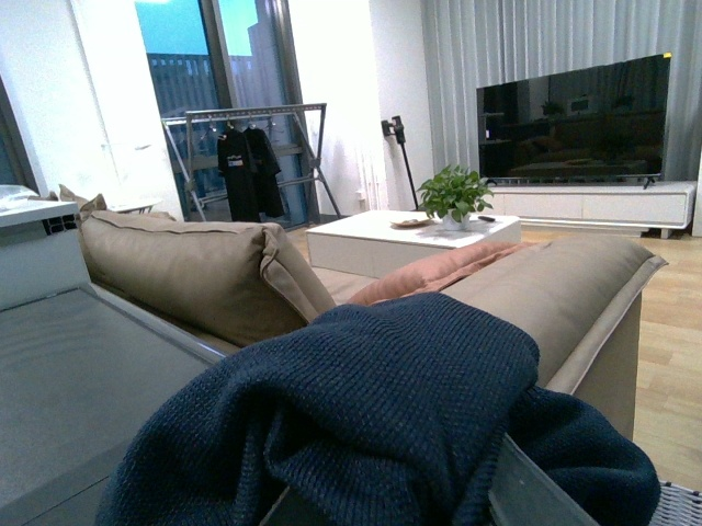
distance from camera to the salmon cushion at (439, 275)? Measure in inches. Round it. 40 inches
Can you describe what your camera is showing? A living room with a tan sofa, a white coffee table, a television and a clothes rack by the window, with dark blue fabric close to the camera.
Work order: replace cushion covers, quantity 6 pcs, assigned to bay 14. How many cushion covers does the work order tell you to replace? The work order says to replace 6 pcs.
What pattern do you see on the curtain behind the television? vertical folds
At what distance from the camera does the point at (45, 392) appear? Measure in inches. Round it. 13 inches
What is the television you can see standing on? The television is on a long, low white cabinet.
